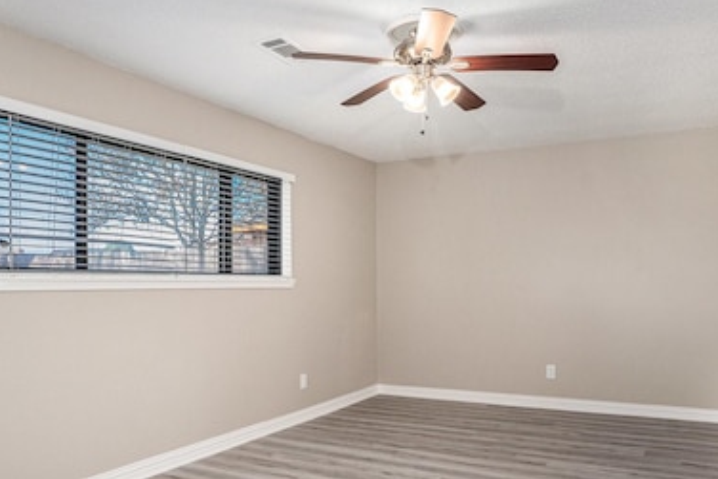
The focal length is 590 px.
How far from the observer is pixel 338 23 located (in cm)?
297

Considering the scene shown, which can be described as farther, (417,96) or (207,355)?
(207,355)

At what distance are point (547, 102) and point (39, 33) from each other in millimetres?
3082

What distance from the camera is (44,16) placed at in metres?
2.98

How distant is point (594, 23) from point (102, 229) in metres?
2.88

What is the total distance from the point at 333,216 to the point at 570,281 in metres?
2.24

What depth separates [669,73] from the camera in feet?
11.7

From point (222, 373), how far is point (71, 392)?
3.74 ft

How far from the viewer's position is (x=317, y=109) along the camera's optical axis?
439cm

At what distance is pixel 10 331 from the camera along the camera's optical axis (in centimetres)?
300

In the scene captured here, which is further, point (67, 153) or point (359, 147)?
point (359, 147)

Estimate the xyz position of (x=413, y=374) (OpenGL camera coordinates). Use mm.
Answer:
(561, -1389, -5933)

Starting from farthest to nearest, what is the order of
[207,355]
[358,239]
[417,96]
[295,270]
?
[358,239] → [295,270] → [207,355] → [417,96]

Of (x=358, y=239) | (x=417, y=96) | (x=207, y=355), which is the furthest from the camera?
(x=358, y=239)

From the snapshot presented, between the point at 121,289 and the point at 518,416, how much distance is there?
3.30 metres

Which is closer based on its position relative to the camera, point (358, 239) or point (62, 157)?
point (62, 157)

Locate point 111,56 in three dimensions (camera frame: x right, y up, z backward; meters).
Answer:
(-1.36, 1.01, -3.45)

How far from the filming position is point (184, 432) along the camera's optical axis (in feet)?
12.8

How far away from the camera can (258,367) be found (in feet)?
14.9

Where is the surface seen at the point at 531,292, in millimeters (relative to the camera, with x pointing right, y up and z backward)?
(1612, -504, -5400)

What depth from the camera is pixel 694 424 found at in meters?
4.50

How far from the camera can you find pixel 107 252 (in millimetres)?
3554

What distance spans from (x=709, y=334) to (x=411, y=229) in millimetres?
2841
